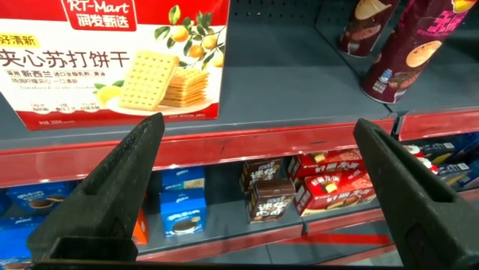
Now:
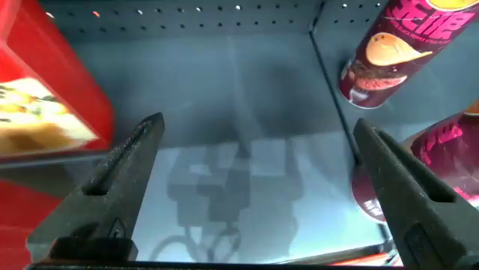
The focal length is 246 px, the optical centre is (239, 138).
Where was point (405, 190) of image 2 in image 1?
on the gripper
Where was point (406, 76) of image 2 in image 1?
[380, 25]
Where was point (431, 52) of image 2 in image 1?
[391, 5]
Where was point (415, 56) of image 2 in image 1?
[383, 8]
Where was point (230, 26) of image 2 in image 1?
[265, 18]
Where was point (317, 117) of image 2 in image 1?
[331, 61]
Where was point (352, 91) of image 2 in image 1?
[349, 44]
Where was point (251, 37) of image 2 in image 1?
[278, 26]
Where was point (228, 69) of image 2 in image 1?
[269, 39]
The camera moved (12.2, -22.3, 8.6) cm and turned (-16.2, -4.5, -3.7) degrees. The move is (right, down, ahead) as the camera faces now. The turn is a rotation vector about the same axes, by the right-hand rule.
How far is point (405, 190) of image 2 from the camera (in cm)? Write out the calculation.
Same point in image 1: it moves with the camera, so can't triangulate
Depth by eye ~ 8.6 cm
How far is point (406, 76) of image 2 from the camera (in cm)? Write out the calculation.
Same point in image 1: (380, 25)
Lens distortion: small
Without the rotation = (380, 25) rotated by (16.2, 4.5, 3.7) degrees = (451, -72)
Parallax in y = -72 - 76 = -148 px
Pixels from centre = -72 - 138 = -210 px
Depth = (focal length * move down - pixels from centre * move ahead) / parallax = (246 * (-22.3) - (-210) * 8.6) / (-148) = (-5485.8 - (-1806)) / (-148) = -3679.8 / (-148) = 24.9 cm
